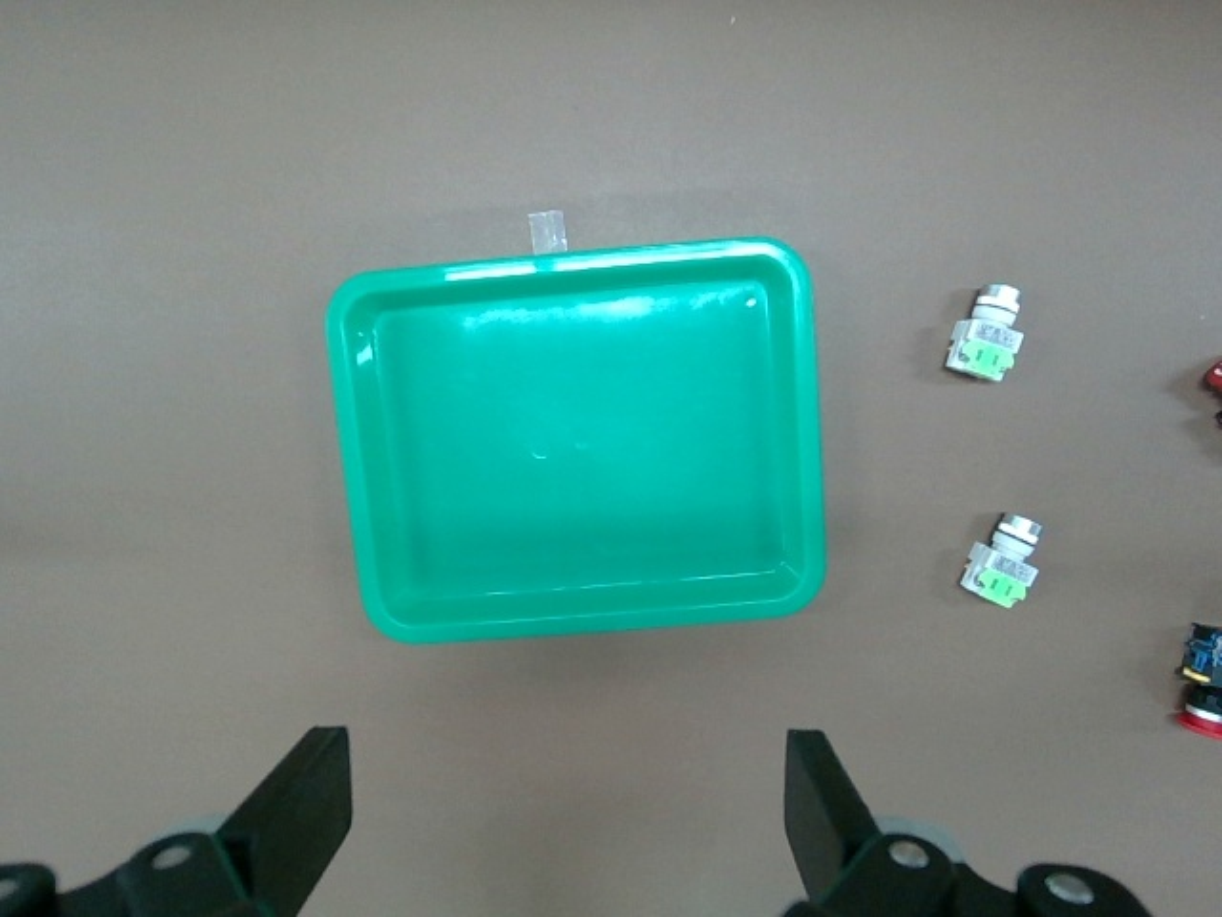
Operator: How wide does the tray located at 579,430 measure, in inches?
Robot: 13.0
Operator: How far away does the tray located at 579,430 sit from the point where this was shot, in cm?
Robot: 54.4
